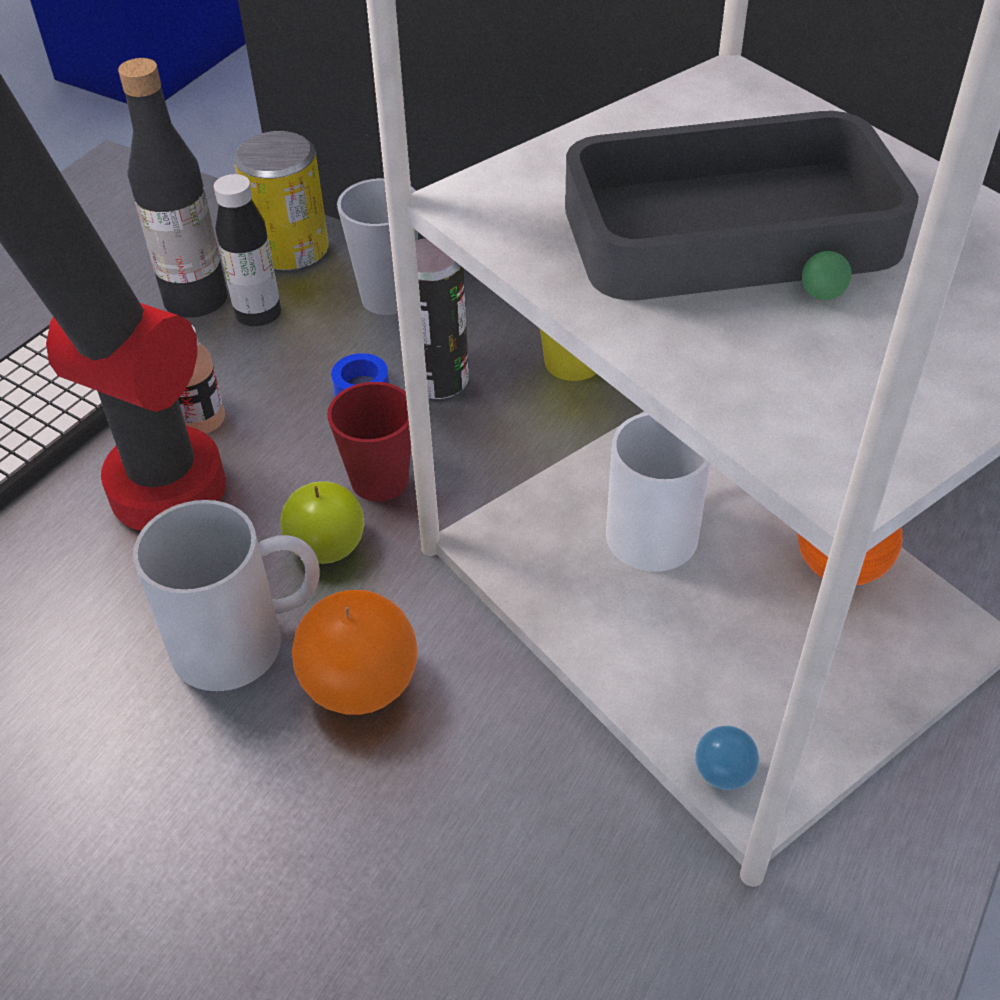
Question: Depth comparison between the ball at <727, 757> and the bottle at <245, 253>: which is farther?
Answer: bottle

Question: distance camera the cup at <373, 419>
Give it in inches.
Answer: 38.7

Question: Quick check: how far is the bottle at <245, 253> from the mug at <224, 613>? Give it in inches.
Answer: 15.4

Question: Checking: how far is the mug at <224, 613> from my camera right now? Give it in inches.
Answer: 31.7

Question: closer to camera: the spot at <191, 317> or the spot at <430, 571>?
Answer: spot at <430, 571>

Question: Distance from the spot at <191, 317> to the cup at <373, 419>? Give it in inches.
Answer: 10.3

